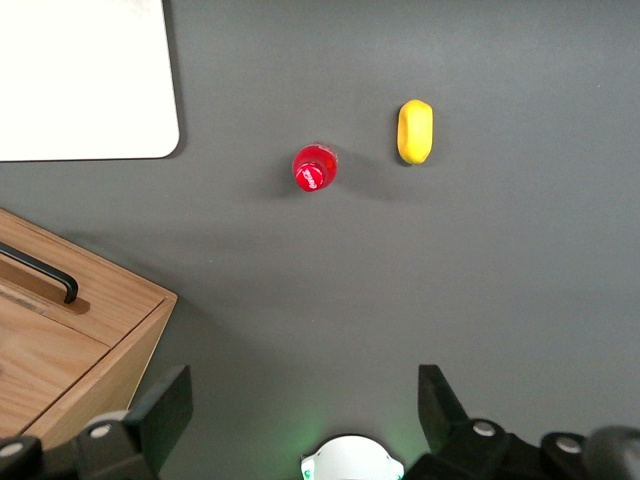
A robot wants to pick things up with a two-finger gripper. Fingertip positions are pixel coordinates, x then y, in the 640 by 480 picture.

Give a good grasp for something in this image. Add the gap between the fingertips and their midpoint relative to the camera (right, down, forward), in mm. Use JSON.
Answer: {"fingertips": [[288, 183], [336, 159]], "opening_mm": 57, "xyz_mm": [-13, -71, 404]}

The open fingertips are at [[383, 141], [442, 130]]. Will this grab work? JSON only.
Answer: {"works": true}

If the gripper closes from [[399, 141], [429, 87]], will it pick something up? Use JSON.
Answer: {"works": false, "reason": "finger_hits_object"}

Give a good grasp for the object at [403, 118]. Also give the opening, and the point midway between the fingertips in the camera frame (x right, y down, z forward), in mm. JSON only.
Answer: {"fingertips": [[390, 133], [435, 131]], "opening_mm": 60, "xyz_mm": [120, -146, 521]}

